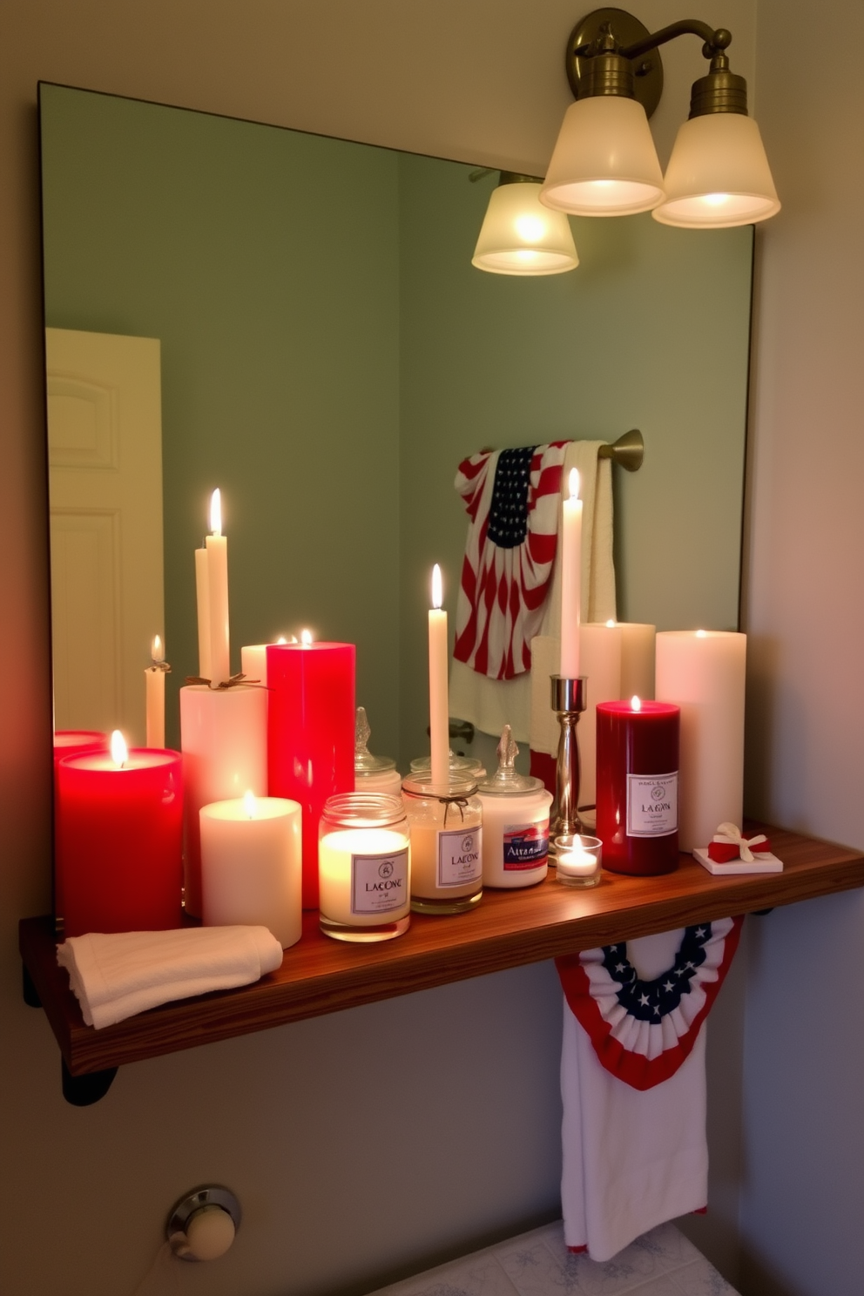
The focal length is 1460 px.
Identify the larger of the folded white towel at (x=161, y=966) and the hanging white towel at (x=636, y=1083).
The hanging white towel

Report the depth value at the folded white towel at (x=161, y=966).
Approximately 104 cm

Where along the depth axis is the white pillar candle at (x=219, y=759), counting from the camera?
Approximately 116 cm

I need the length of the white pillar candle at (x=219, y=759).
Approximately 18 cm

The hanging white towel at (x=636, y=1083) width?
Approximately 14 cm

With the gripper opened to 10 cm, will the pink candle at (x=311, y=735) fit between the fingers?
Yes

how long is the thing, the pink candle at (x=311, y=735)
Approximately 22 cm

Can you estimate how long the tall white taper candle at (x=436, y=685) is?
Approximately 18 cm

